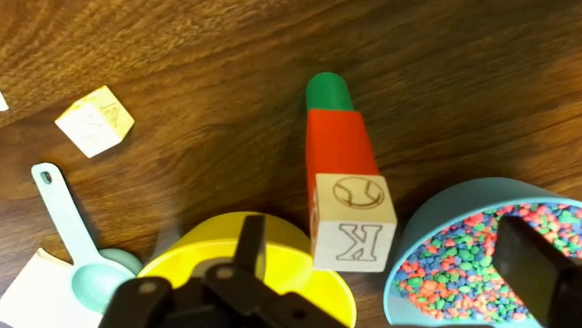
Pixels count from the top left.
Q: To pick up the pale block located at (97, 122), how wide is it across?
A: 0.039 meters
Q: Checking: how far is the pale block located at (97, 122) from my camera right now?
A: 0.272 meters
